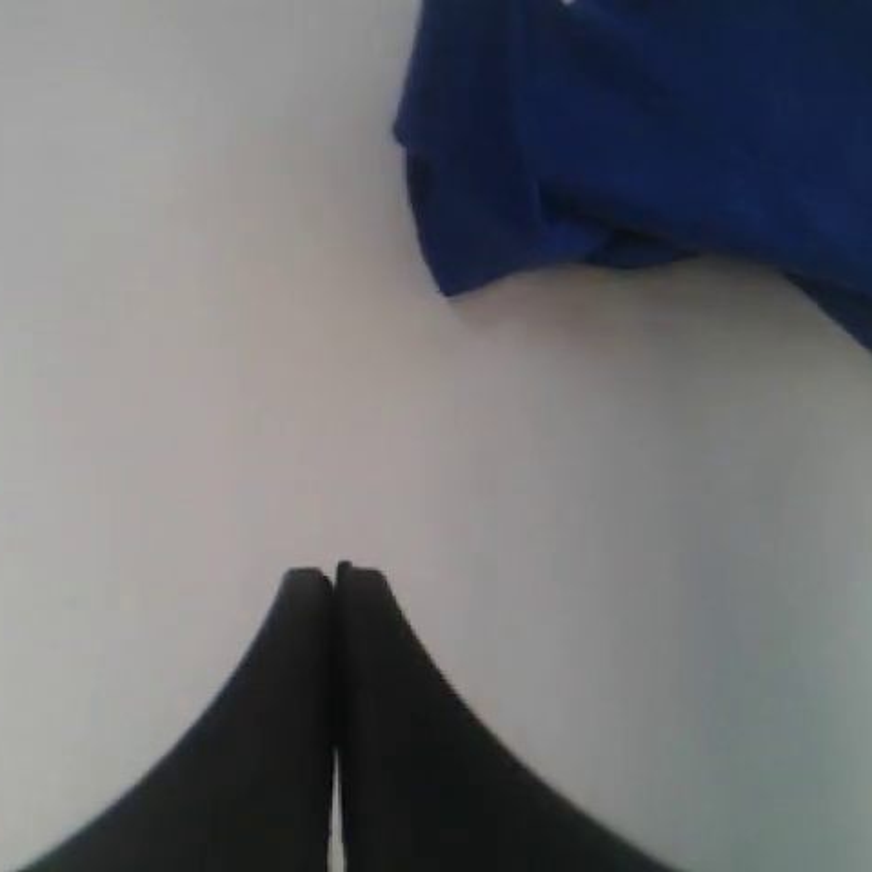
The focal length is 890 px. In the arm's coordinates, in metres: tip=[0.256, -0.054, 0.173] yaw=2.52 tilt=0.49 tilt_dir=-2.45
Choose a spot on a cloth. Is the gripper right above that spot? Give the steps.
Cloth: at (596, 131)
Going straight down, the gripper lands at: (256, 555)
Offset right in the image: about 0.109 m
Offset up in the image: about 0.136 m
Image right, in the arm's axes = (cos(yaw), sin(yaw)) = (cos(2.52), sin(2.52)) = (-0.813, 0.582)
Image up, in the arm's axes = (-sin(yaw), cos(yaw)) = (-0.582, -0.813)
Move = offset right * image right + offset up * image up = 0.109 * (-0.813, 0.582) + 0.136 * (-0.582, -0.813) = (-0.168, -0.047) m
New position = tip + move = (0.256, -0.054) + (-0.168, -0.047) = (0.088, -0.101) m
Distance to move = sqrt((-0.168)^2 + (-0.047)^2) = 0.174 m
Lined up (within 0.02 m)? 0.174 >= 0.02, so no
